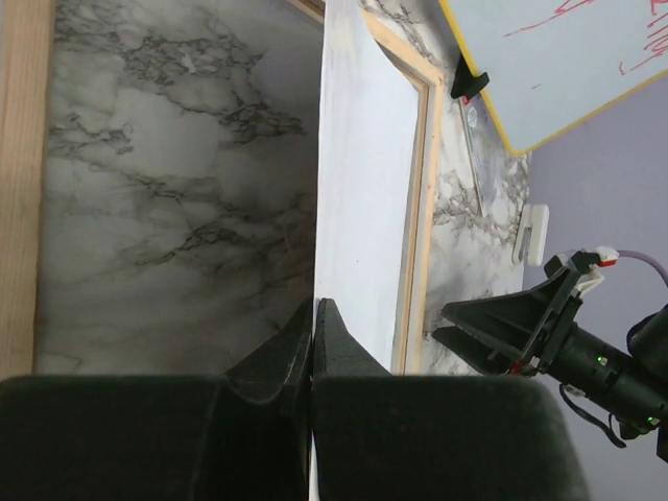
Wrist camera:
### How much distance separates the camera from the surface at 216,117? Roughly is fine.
about 9 in

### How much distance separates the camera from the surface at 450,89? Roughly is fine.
about 18 in

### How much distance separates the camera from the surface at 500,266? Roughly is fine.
about 25 in

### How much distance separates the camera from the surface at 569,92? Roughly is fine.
about 19 in

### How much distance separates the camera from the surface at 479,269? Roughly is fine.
about 22 in

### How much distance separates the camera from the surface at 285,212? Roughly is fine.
about 11 in

